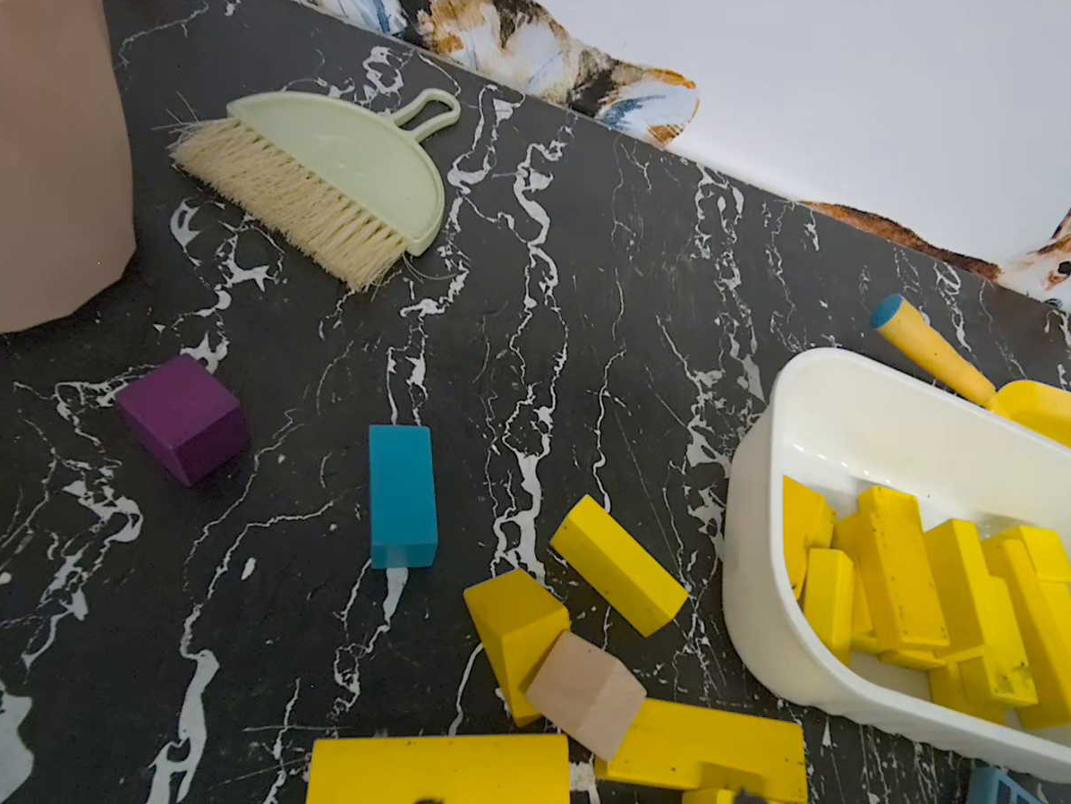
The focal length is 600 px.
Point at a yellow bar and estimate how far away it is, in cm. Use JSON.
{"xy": [501, 777], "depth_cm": 21.6}
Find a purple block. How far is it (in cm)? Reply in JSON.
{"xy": [179, 407], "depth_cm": 22.0}
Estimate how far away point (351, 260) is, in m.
0.297
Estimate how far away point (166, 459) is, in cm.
22.5
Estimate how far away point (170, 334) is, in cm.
26.2
